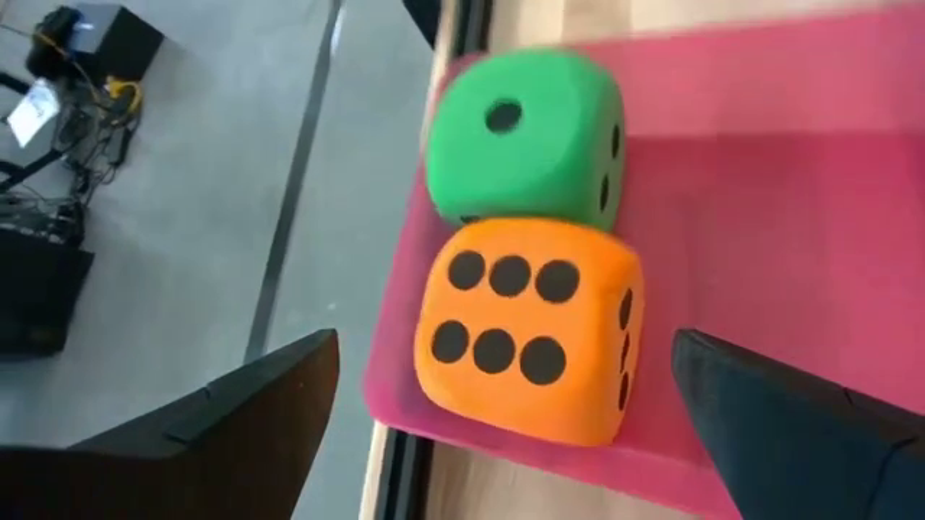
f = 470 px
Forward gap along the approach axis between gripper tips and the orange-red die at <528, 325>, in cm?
~5.7 cm
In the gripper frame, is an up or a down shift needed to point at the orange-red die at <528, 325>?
down
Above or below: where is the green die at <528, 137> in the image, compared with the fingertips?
above
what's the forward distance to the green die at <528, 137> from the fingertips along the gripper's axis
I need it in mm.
~105 mm
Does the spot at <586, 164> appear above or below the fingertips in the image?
above
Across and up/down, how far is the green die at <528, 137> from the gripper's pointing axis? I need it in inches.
right 0.6 in, then up 1.5 in
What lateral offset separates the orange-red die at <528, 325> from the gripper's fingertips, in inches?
right 0.5 in
